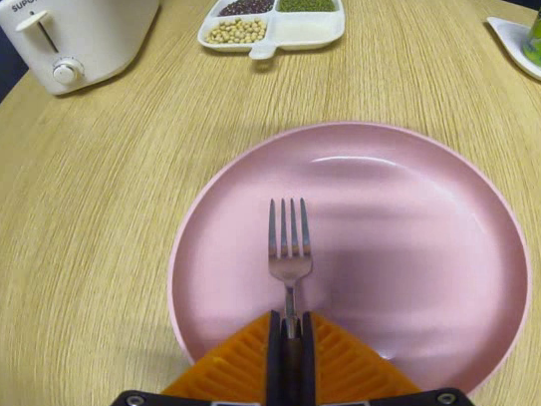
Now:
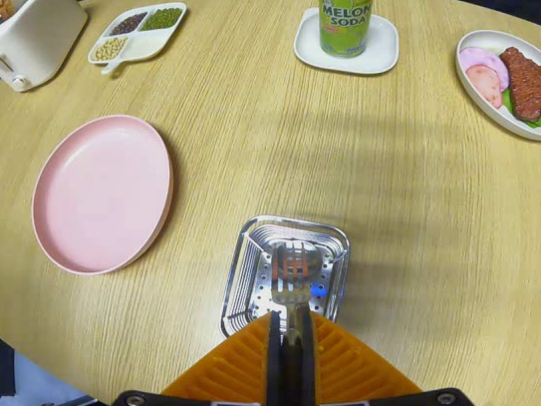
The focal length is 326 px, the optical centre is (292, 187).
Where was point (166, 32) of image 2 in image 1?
[331, 16]
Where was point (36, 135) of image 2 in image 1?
[110, 162]
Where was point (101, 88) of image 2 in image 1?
[241, 85]
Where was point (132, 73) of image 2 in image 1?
[295, 66]
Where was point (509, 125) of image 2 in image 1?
out of view
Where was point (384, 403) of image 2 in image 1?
on the gripper
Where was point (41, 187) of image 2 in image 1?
[178, 271]
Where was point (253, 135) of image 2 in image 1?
[539, 160]
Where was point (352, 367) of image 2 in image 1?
on the gripper
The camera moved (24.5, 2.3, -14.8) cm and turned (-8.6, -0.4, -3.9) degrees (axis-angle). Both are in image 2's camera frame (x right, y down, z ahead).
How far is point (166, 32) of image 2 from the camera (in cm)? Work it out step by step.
Same point in image 1: (331, 16)
Lens distortion: too large to triangulate
Estimated depth ≈ 40.8 cm
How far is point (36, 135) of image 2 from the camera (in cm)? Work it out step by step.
Same point in image 1: (110, 162)
Lens distortion: too large to triangulate
Estimated depth ≈ 37.7 cm
